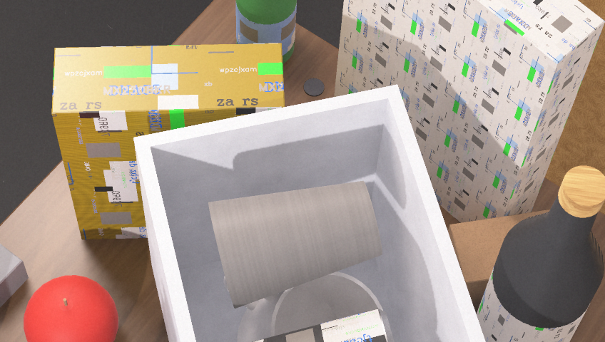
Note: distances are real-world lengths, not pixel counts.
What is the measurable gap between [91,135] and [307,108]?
0.167 m

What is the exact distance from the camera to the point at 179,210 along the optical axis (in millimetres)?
1099

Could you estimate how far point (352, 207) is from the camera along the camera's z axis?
38.34 inches

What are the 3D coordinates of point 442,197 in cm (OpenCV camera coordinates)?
(12.4, 2.3, 122.0)

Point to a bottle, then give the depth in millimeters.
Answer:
(547, 267), 967 millimeters

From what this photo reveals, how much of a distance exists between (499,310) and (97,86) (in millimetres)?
344

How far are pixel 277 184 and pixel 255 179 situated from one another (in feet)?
0.082

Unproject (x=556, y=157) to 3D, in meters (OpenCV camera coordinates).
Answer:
(0.322, -0.017, 1.757)

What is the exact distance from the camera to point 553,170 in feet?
5.846

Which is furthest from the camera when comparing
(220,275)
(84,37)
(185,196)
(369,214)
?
(84,37)

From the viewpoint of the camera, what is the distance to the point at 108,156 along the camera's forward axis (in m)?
1.081

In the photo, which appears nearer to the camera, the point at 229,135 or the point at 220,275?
the point at 229,135

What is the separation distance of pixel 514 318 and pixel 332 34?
1.469 metres

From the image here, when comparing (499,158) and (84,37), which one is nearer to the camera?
(499,158)

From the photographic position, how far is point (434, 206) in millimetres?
986

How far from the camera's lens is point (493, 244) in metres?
1.140

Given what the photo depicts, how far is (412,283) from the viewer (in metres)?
1.077

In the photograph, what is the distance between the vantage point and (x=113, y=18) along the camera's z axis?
2.446m
